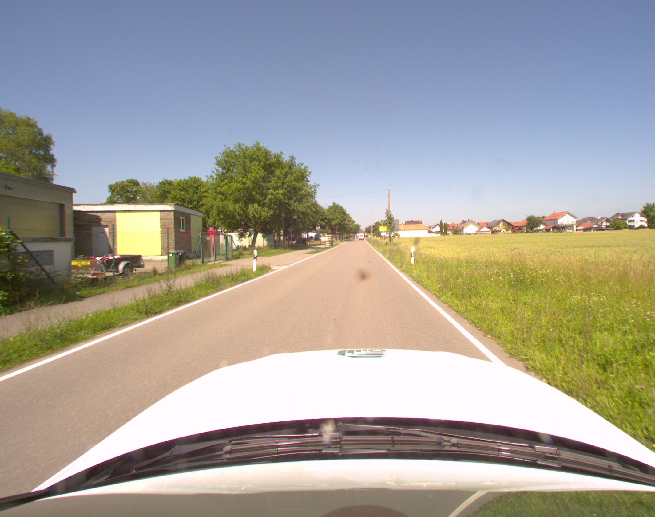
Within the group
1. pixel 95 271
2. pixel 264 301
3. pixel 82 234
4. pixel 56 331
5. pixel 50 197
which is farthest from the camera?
pixel 82 234

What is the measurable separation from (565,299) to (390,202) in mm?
32245

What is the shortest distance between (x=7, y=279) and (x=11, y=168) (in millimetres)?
37471

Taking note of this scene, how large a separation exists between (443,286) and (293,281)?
5358 mm

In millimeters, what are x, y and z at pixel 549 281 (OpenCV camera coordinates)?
(5320, 561, 6682)

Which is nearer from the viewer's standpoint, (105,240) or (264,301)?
(264,301)

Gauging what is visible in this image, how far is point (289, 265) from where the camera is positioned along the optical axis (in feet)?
56.0

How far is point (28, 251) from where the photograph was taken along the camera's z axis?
797 cm

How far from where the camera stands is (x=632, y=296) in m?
4.64

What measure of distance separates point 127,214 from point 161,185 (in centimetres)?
4939

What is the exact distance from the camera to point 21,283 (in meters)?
7.78

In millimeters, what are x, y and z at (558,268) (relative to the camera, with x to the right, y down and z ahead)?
(5659, 258, 6764)

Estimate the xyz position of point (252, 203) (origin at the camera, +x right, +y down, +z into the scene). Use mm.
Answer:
(-8769, -6618, 36725)

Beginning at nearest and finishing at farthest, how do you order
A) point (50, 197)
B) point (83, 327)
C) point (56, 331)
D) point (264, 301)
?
1. point (56, 331)
2. point (83, 327)
3. point (264, 301)
4. point (50, 197)

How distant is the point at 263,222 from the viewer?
39239 millimetres

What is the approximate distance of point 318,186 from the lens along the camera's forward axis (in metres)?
58.5

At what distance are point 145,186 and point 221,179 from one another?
3817cm

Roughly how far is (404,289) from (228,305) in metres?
4.59

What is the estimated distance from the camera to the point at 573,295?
577 cm

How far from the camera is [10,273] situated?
7556 mm

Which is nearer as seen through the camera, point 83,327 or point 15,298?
point 83,327

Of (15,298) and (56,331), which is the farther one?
(15,298)

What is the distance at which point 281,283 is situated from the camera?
1036cm
